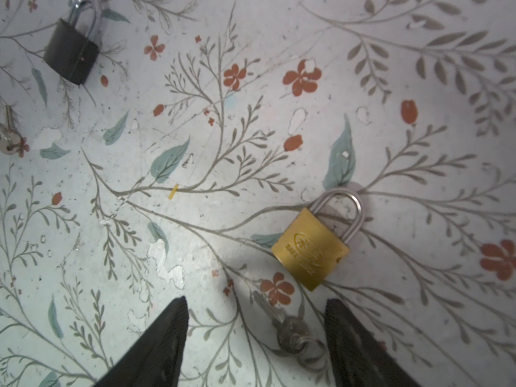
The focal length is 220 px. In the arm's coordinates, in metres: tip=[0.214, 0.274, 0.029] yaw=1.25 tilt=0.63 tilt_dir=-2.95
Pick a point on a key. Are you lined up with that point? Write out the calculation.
Key: at (292, 329)
Where the gripper would land, going straight down: (263, 299)
Offset right in the picture ~ 0.013 m
Offset up in the picture ~ -0.011 m
Picture right, in the arm's axes = (cos(yaw), sin(yaw)) = (cos(1.25), sin(1.25)) = (0.315, 0.949)
Picture up, in the arm's axes = (-sin(yaw), cos(yaw)) = (-0.949, 0.315)
Move = offset right * picture right + offset up * picture up = 0.013 * (0.315, 0.949) + (-0.011) * (-0.949, 0.315) = (0.015, 0.009) m
Target = tip + move = (0.214, 0.274) + (0.015, 0.009) = (0.229, 0.283) m
Length of the move = sqrt(0.015**2 + 0.009**2) = 0.017 m
Lined up (within 0.02 m)? 0.017 < 0.02, so yes
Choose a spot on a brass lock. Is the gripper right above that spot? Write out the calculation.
Brass lock: at (312, 247)
Where the gripper would land, going straight down: (263, 299)
Offset right in the picture ~ 0.025 m
Offset up in the picture ~ 0.027 m
Picture right, in the arm's axes = (cos(yaw), sin(yaw)) = (cos(1.25), sin(1.25)) = (0.315, 0.949)
Picture up, in the arm's axes = (-sin(yaw), cos(yaw)) = (-0.949, 0.315)
Move = offset right * picture right + offset up * picture up = 0.025 * (0.315, 0.949) + 0.027 * (-0.949, 0.315) = (-0.018, 0.032) m
Target = tip + move = (0.214, 0.274) + (-0.018, 0.032) = (0.196, 0.306) m
Length of the move = sqrt((-0.018)**2 + 0.032**2) = 0.037 m
Lined up (within 0.02 m)? 0.037 >= 0.02, so no
